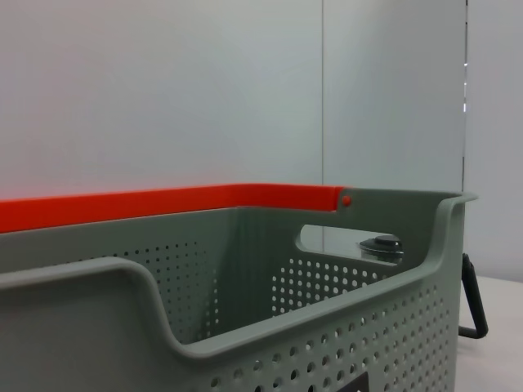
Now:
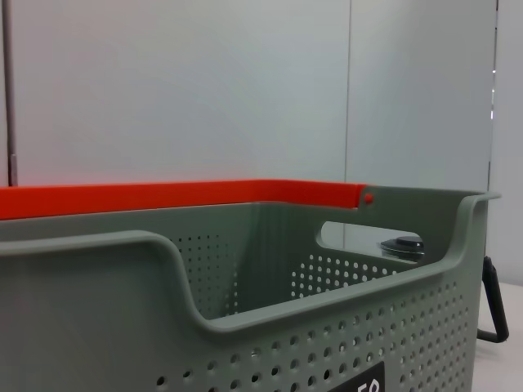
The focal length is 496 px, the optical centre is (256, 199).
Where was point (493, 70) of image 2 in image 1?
[465, 64]
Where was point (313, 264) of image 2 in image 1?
[293, 268]
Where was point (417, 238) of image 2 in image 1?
[396, 238]
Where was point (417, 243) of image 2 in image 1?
[396, 242]
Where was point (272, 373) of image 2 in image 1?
out of view
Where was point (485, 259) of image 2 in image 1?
[464, 256]
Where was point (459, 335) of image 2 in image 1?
[441, 338]
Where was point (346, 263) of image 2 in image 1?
[327, 266]
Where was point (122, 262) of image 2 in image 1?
[92, 292]
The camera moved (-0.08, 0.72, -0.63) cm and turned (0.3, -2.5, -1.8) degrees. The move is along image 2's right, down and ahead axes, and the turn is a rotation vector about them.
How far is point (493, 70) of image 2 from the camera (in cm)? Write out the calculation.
Same point in image 1: (465, 64)
Lens distortion: small
Corrected for the turn = (465, 64) rotated by (-0.3, 2.5, 1.8) degrees = (495, 71)
Shift in x = 495 - 493 = 2 px, too small to triangulate
Depth by eye ≈ 88.3 cm
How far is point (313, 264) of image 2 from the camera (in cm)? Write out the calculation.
Same point in image 1: (293, 268)
Lens distortion: small
Corrected for the turn = (293, 268) rotated by (-0.3, 2.5, 1.8) degrees = (313, 272)
Shift in y = 272 - 264 = 8 px, too small to triangulate
Depth by eye ≈ 48.8 cm
